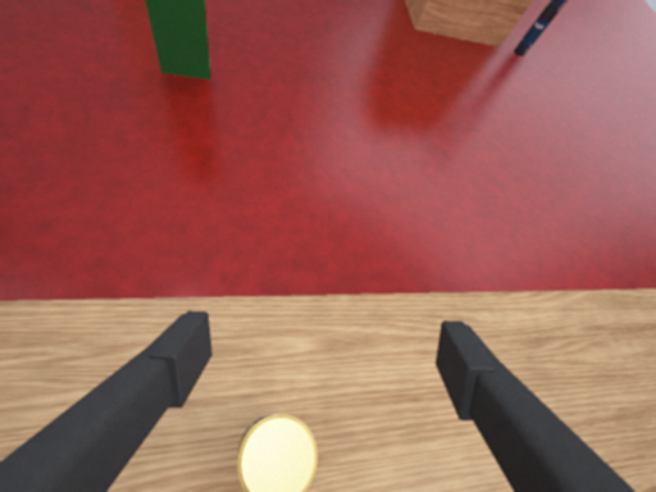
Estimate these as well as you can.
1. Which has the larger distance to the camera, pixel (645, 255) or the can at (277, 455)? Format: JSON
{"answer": "pixel (645, 255)"}
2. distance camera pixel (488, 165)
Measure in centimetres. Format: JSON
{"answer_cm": 188}
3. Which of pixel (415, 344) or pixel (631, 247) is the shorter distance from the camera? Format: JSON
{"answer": "pixel (415, 344)"}
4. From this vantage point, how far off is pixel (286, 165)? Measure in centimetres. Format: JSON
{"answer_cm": 154}
